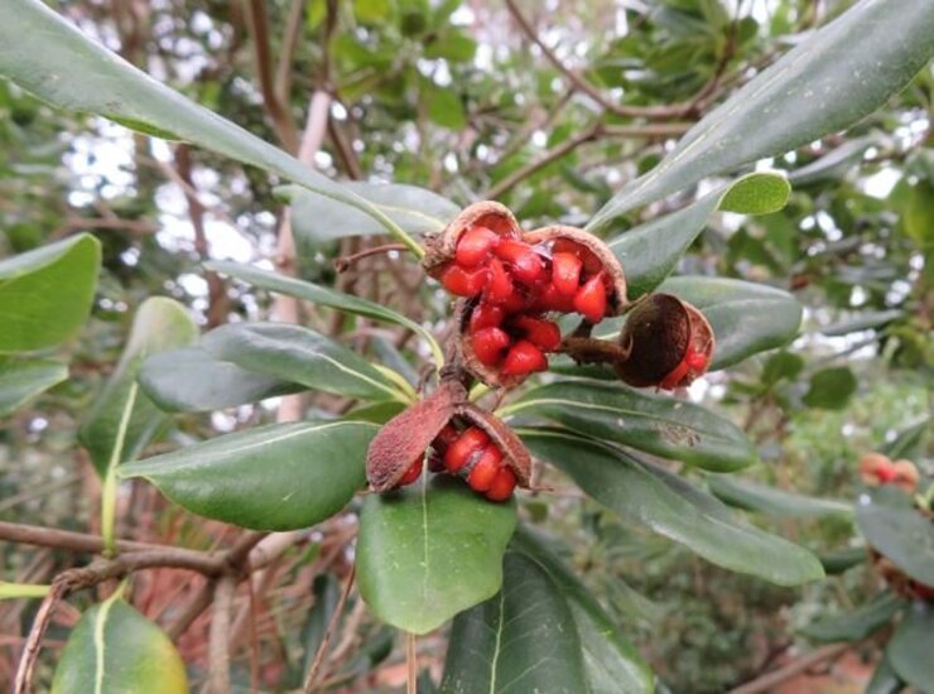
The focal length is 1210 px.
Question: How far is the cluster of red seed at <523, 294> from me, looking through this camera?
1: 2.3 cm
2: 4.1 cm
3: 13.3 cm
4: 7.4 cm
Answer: 3: 13.3 cm

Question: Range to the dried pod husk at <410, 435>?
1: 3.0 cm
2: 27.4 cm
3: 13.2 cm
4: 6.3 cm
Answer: 3: 13.2 cm

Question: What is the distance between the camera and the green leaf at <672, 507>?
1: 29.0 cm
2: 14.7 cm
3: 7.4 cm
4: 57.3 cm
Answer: 2: 14.7 cm

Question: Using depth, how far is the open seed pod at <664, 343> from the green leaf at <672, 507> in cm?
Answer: 2.1 cm.

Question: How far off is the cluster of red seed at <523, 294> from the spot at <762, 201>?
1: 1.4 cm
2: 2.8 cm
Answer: 2: 2.8 cm

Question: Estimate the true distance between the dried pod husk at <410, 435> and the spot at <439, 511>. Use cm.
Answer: 0.9 cm.

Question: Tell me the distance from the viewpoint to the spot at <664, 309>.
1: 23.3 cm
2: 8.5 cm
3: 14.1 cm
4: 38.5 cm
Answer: 3: 14.1 cm

